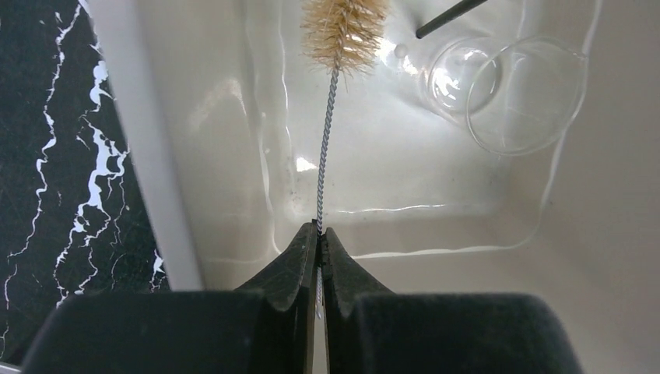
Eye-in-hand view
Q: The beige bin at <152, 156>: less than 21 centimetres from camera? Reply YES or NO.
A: YES
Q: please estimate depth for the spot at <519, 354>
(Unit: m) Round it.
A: 0.03 metres
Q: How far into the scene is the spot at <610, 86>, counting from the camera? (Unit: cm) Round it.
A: 17 centimetres
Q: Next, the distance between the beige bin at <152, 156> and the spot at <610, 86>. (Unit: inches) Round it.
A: 8 inches
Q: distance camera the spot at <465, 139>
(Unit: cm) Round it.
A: 24 centimetres
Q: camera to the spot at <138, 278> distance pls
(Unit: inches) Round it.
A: 11 inches
